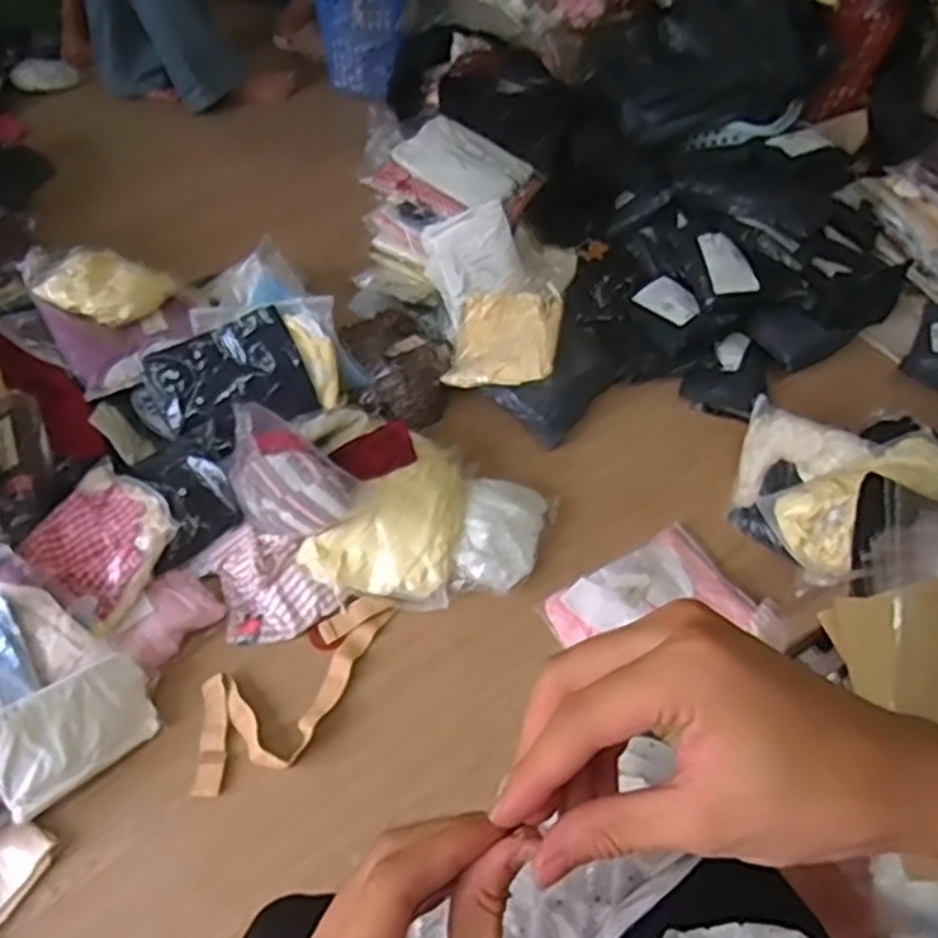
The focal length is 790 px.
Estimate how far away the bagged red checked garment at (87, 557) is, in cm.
125.6
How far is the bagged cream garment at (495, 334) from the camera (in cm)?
157.9
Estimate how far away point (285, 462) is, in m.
1.19
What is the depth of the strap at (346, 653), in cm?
120.1
